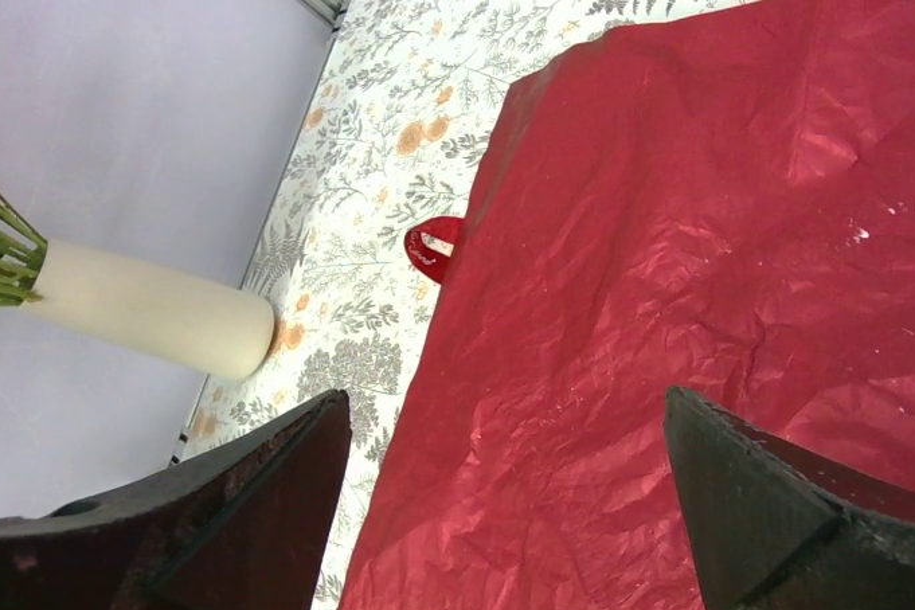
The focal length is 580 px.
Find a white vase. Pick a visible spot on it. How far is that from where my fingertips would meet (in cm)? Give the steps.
Where the fingertips would meet: at (506, 400), depth ≈ 14.9 cm
White vase: at (196, 323), depth ≈ 58.1 cm
Forward = object depth − fingertip depth = 58.1 − 14.9 = 43.2 cm
Right of the fingertips ≈ -31.4 cm
Down from the fingertips ≈ -2.4 cm
Distance = √(forward² + right² + down²) = √(43.2² + (-31.4)² + (-2.4)²) = 53.5 cm
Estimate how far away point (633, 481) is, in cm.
34.0
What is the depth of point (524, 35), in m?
0.533
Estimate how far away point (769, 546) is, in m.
0.088
